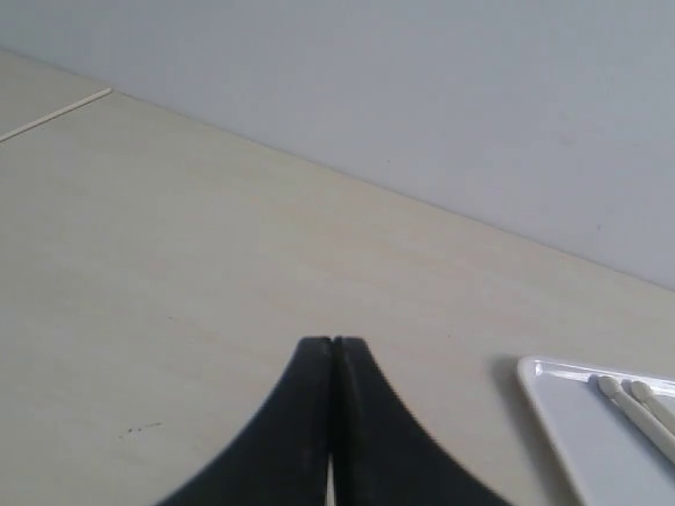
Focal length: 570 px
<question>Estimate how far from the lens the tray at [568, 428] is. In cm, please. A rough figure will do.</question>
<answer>Roughly 43 cm</answer>
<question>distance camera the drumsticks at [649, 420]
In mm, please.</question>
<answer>Roughly 452 mm</answer>
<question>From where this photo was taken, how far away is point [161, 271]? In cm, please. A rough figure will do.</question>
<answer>Roughly 44 cm</answer>
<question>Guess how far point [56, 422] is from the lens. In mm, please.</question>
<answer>Roughly 315 mm</answer>
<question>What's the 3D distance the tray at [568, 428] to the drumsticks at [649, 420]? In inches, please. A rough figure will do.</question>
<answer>Roughly 3 in</answer>
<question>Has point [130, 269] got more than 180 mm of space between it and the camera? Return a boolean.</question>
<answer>True</answer>
